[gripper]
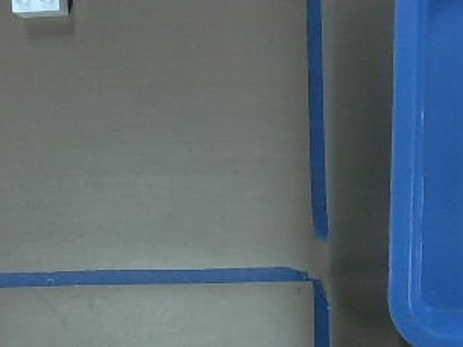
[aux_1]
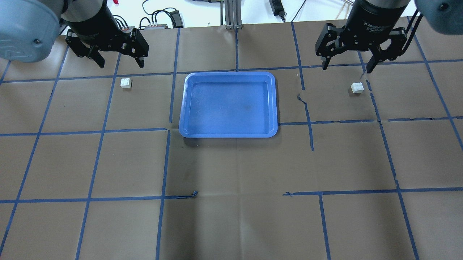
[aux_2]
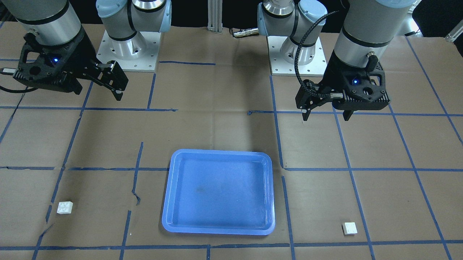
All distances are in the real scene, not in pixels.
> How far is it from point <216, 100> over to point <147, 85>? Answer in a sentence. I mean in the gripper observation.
It's about 4.8 centimetres.
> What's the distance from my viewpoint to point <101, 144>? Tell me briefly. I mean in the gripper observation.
Close to 49.1 centimetres.
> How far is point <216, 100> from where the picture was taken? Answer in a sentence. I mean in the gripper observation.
I'd estimate 48.2 centimetres.
